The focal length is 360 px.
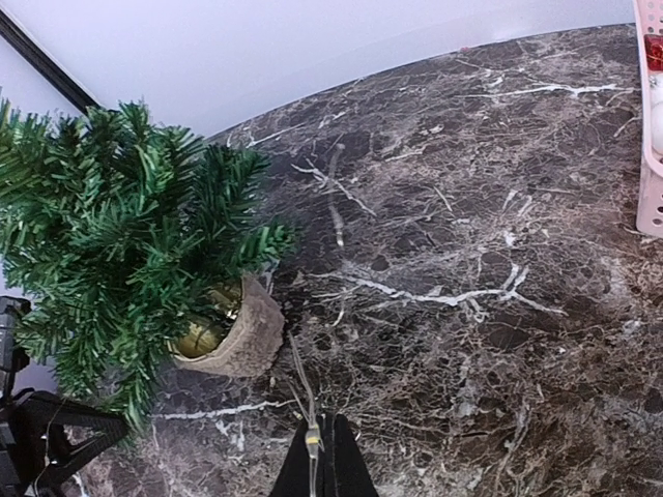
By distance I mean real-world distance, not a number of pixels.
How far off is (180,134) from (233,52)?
0.429 metres

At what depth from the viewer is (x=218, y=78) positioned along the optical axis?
58.4 cm

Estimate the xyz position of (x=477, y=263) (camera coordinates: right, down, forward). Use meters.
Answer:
(0.123, 0.011, 0.264)

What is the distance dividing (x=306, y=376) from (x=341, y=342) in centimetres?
4.2

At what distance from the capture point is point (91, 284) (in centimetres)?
19.1

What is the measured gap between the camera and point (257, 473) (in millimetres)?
256

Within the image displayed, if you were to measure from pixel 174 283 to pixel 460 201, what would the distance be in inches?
9.67

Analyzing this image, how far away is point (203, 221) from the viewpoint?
247mm

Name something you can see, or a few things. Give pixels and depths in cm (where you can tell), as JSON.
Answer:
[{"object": "thin clear light wire", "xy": [313, 440]}, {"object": "tree", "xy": [125, 238], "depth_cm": 17.6}]

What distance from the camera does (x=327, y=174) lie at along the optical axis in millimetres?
414

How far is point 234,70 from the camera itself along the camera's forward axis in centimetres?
56.6

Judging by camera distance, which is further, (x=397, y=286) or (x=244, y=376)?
(x=244, y=376)

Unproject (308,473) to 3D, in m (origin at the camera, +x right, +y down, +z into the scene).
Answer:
(-0.003, 0.047, 0.065)

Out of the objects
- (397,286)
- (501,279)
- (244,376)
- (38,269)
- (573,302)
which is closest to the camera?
(38,269)

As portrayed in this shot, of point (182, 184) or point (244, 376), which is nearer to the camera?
point (182, 184)

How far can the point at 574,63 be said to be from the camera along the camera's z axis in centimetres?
31.1

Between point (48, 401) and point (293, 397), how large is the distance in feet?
0.659

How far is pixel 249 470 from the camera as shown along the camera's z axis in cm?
26.0
